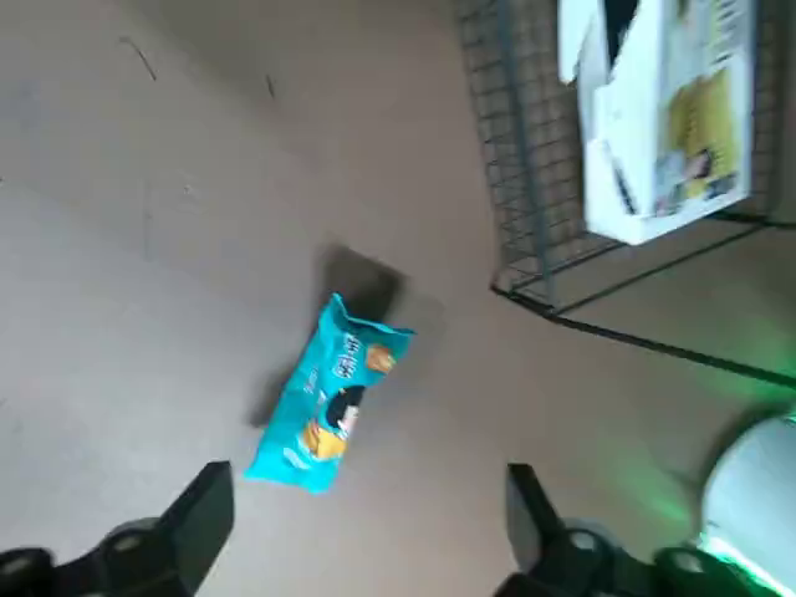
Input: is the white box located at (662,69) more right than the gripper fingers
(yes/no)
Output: yes
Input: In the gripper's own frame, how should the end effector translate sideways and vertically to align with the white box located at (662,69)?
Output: The in-plane displacement from the gripper axis to the white box located at (662,69) amounts to 14 centimetres to the right and 16 centimetres up.
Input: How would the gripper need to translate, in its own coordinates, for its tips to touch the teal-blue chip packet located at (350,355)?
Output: Roughly 2 centimetres to the left, 1 centimetre up and 10 centimetres forward.
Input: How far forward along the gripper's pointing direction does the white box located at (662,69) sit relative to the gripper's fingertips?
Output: That'd be 10 centimetres.
